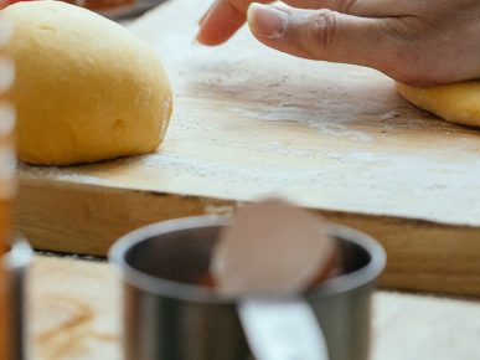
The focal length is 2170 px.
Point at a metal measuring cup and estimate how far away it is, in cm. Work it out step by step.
Location: (213, 315)
Edge pixels: (124, 291), (371, 298)
Size in the image = sqrt((371 - 124)**2 + (298 - 291)**2) = 247 px
Physical size ~ 7.0 cm
Distance from the camera = focal length * physical size / size in the image = 2170 * 7.0 / 247 = 61.5 cm
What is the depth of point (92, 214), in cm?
78.7
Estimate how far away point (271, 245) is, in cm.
62.7
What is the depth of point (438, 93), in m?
0.88
